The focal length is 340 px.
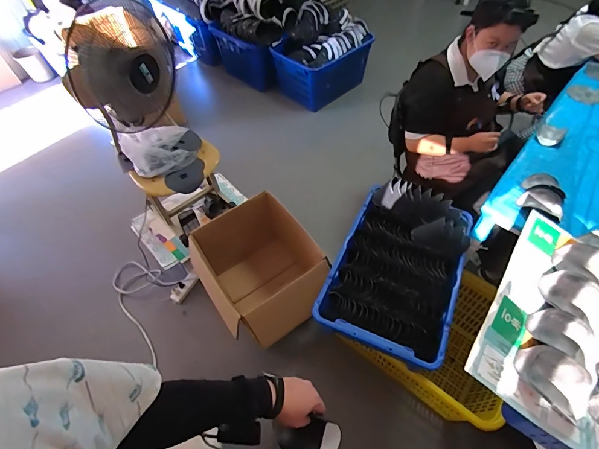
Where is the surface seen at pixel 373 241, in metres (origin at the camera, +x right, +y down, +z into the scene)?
(0.288, 0.064, 1.276)

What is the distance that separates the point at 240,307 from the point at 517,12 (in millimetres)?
1686

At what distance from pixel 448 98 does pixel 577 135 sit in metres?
0.550

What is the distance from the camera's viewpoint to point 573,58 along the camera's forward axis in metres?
1.713

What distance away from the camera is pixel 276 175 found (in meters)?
2.262

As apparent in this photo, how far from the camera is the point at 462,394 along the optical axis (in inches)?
54.64

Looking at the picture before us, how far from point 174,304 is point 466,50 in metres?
1.753

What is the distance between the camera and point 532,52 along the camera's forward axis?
6.267 feet

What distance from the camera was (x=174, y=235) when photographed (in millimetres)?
1715

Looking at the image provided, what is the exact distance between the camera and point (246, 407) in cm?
56.0

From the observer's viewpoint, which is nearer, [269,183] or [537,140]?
[537,140]

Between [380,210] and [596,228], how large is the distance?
2.361 feet

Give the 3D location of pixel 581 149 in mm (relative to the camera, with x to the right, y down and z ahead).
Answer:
(1110, -294, 1232)

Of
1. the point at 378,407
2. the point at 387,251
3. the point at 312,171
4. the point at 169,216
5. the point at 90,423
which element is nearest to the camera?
the point at 90,423

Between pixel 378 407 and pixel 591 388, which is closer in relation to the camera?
pixel 591 388

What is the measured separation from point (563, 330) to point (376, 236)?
695mm

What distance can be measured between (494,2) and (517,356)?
1.188 m

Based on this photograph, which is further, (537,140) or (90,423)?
(537,140)

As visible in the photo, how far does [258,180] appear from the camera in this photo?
225.5 centimetres

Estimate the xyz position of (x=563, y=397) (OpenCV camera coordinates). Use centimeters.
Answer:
(49.8, 32.7, 59.4)

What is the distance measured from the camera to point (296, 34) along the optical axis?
258.7cm

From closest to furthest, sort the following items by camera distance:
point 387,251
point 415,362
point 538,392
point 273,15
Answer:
point 538,392
point 415,362
point 387,251
point 273,15

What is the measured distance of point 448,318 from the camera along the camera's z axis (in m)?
1.078
